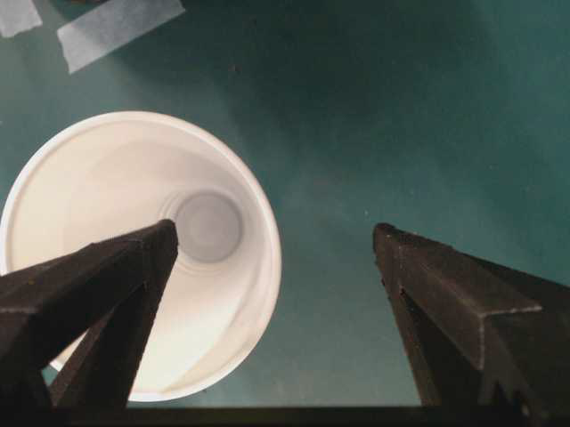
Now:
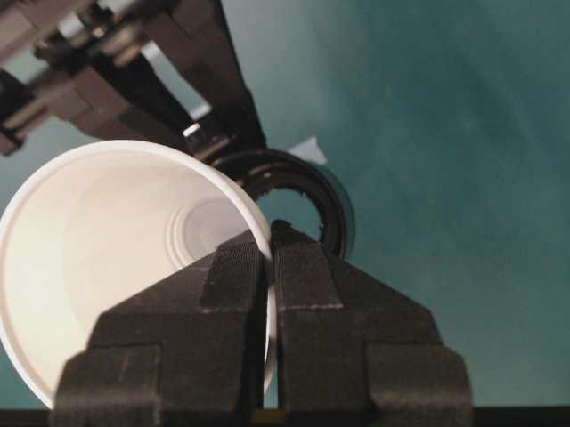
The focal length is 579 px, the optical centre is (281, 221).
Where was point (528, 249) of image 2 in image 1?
[561, 156]
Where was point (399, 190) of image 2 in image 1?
[359, 52]
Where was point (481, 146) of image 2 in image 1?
out of view
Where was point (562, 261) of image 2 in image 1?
out of view
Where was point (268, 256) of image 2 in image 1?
moved
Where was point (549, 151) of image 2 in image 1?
out of view
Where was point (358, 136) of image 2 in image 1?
out of view
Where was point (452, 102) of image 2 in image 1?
out of view
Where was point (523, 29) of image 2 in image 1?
out of view
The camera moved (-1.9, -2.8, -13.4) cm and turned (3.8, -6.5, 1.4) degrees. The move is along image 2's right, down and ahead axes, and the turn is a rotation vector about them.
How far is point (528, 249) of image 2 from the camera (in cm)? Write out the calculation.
Match in image 1: (561, 156)
Lens distortion: small
With the camera's turn undone = (561, 156) rotated by (-3.8, 6.5, -1.4) degrees = (644, 184)
Disparity in x = 644 - 528 = 116 px
Pixels from centre = 644 - 281 = 363 px
Depth = (focal length * move right - pixels from centre * move ahead) / disparity = (579 * (-1.9) - 363 * (-13.4)) / 116 = (-1100.1 - (-4864.2)) / 116 = 3764.1 / 116 = 32.4 cm
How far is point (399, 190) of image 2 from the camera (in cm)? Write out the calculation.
Match in image 1: (359, 52)
Lens distortion: small
With the camera's turn undone = (359, 52) rotated by (-3.8, 6.5, -1.4) degrees = (422, 87)
Disparity in y = 87 - 190 = -103 px
Pixels from centre = 87 - 221 = -134 px
Depth = (focal length * move down - pixels from centre * move ahead) / disparity = (579 * (-2.8) - (-134) * (-13.4)) / (-103) = (-1621.2 - 1795.6) / (-103) = -3416.8 / (-103) = 33.2 cm
